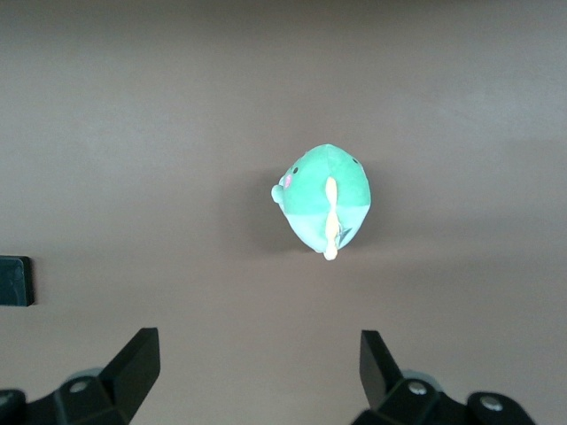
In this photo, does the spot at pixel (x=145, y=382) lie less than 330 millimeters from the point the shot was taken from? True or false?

true

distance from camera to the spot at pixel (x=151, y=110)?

Estimated at 536 millimeters.

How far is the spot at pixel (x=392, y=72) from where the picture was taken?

Estimated at 521 millimeters.

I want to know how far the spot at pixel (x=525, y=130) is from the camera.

I'd say 529 millimeters.

